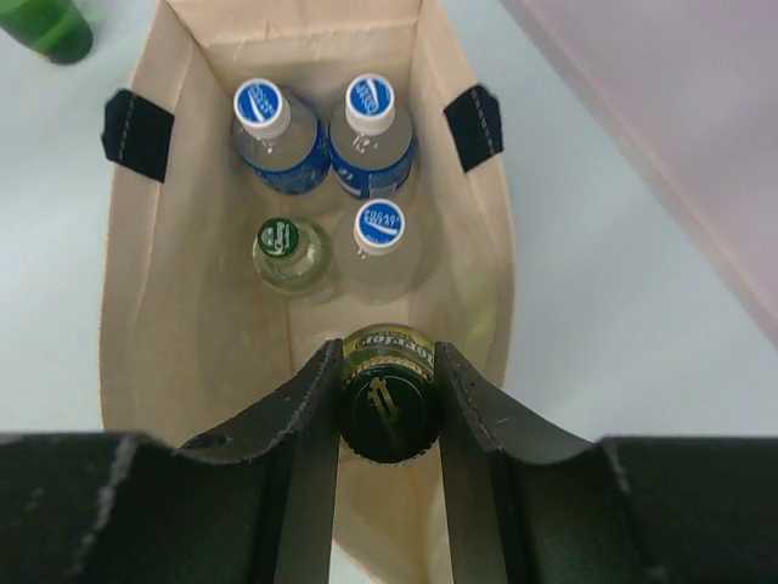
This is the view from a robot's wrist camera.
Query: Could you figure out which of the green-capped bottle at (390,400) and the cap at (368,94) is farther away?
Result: the cap
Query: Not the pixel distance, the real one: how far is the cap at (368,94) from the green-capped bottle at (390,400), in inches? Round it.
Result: about 9 in
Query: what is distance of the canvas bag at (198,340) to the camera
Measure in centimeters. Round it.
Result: about 31 cm
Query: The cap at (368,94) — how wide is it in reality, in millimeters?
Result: about 29 mm
